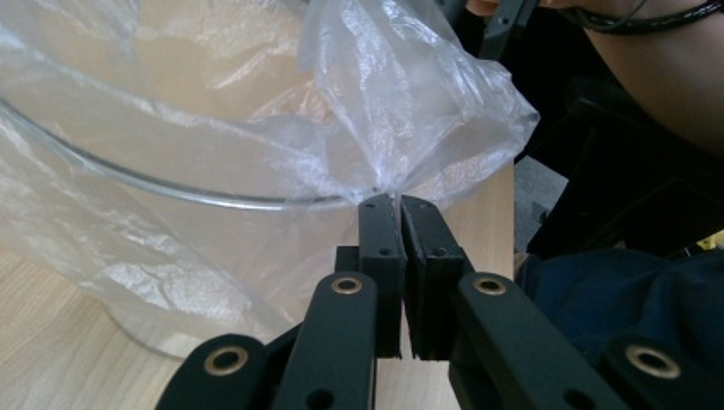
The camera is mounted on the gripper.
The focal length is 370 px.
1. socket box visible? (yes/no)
no
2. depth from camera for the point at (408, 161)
15.9 centimeters
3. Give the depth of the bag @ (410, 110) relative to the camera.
16.9 centimeters
